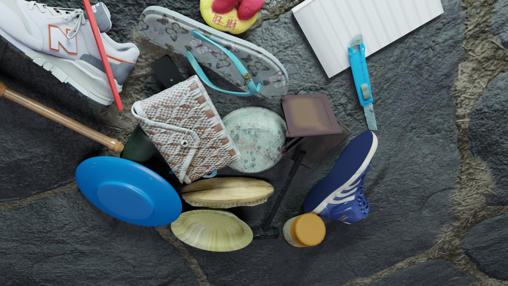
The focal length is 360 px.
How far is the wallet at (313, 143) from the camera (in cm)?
71.2
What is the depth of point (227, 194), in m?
0.75
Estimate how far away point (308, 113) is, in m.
0.63
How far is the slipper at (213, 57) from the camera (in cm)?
58.4
